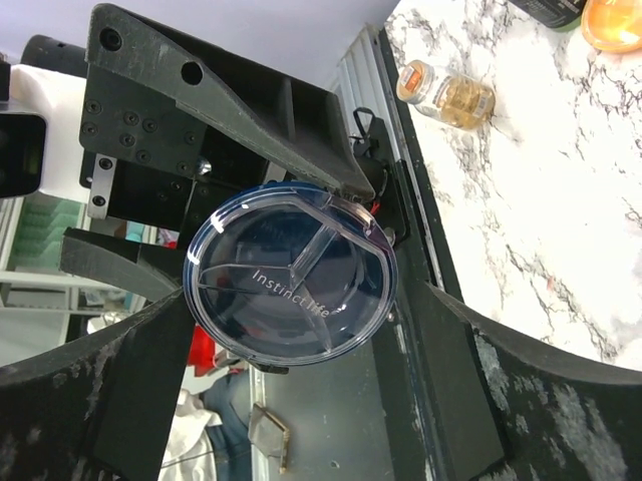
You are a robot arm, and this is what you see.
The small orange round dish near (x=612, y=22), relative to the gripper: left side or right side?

right

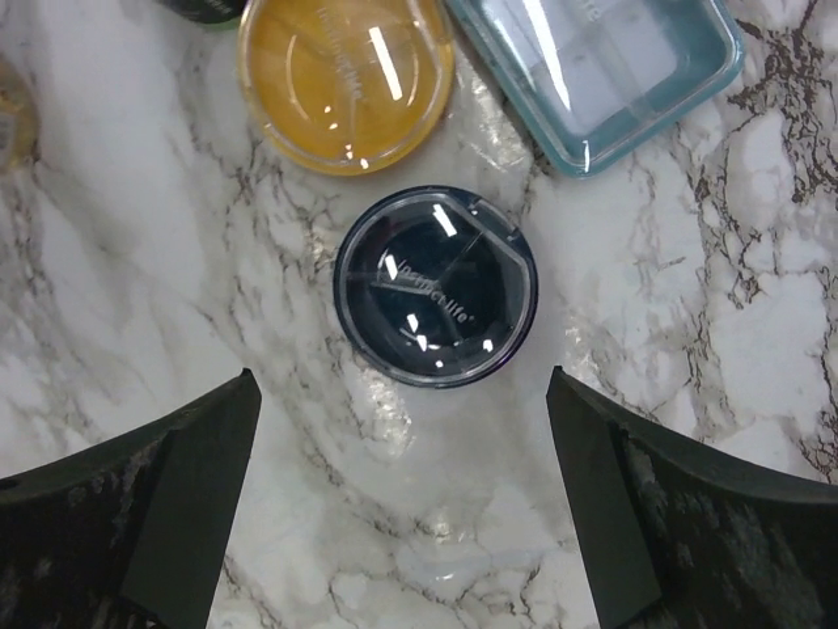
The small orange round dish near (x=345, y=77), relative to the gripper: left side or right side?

left

